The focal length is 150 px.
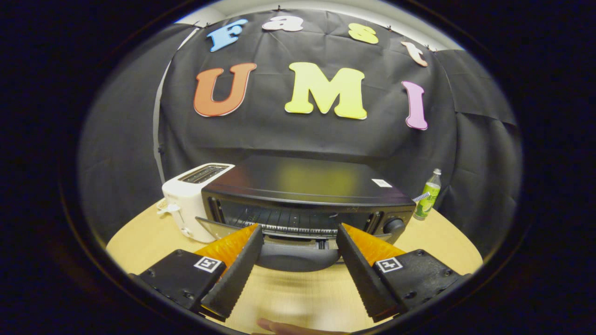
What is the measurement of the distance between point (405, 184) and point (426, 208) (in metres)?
0.284

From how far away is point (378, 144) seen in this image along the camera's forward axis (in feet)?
1.809

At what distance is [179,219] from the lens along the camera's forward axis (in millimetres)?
222

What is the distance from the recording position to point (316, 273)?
229 millimetres

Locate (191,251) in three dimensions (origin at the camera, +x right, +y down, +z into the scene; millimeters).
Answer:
(-242, 196, 225)

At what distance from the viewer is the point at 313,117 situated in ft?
1.763

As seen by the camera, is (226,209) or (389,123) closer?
(226,209)

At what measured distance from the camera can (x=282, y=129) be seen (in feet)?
1.775

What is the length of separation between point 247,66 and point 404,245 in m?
0.919

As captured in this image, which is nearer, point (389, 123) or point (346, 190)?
point (346, 190)

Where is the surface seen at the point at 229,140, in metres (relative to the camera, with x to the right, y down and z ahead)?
(-0.279, -0.147, 0.536)

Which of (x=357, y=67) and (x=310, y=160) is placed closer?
(x=310, y=160)

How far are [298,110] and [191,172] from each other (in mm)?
435

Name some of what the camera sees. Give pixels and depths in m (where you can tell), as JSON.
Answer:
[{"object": "wire rack", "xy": [288, 218]}, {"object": "control knob", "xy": [394, 226], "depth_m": 0.171}, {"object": "black toaster oven", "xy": [305, 196], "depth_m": 0.186}, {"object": "green bottle", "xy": [429, 194]}, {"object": "white slot toaster", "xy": [191, 200], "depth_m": 0.211}]

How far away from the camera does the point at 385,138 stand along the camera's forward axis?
0.547 m

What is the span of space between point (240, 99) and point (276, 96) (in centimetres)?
15.0

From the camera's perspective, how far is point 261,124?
0.534 meters

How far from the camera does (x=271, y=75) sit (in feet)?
1.636
